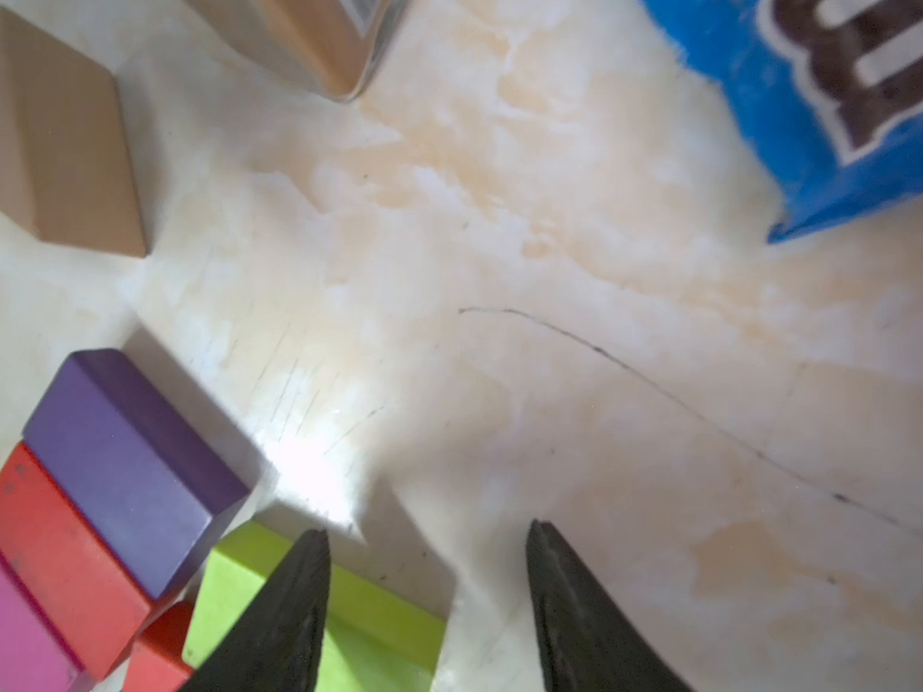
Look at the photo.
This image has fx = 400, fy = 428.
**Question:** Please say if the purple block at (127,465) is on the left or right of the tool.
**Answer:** left

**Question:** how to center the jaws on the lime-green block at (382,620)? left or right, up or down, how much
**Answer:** left by 12 mm; down by 22 mm

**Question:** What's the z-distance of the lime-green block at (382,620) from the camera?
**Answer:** about 103 mm

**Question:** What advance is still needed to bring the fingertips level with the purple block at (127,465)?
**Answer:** about 20 mm

